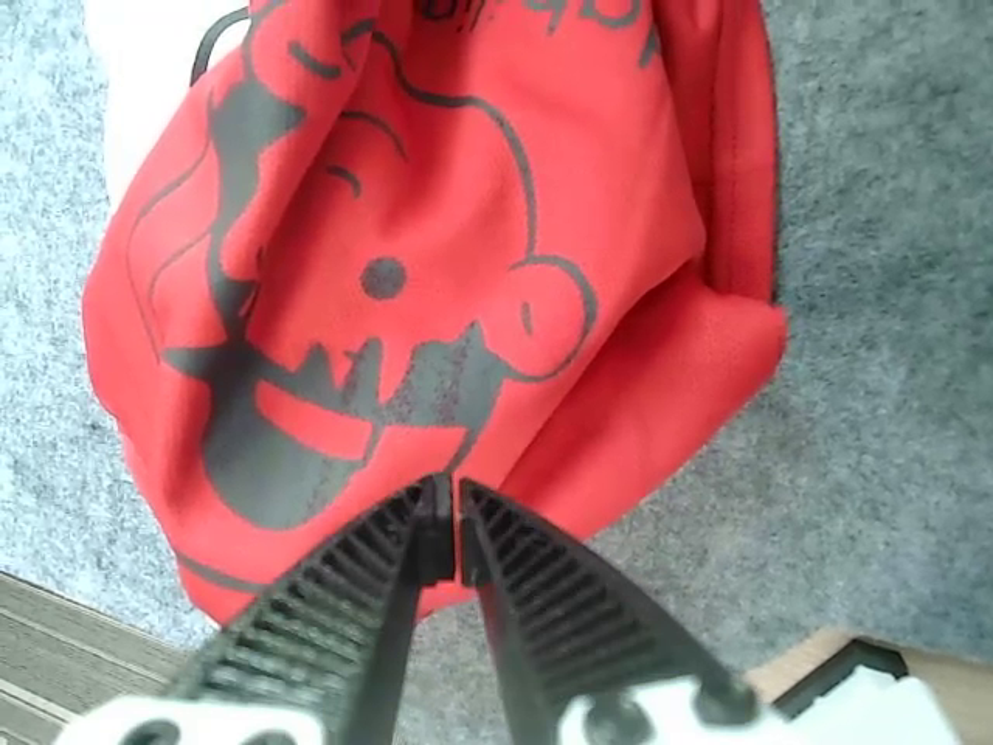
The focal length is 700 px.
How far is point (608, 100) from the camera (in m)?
0.153
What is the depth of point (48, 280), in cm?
27.3
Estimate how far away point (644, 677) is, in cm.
7.8
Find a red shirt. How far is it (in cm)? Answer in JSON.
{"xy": [418, 264], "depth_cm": 15.0}
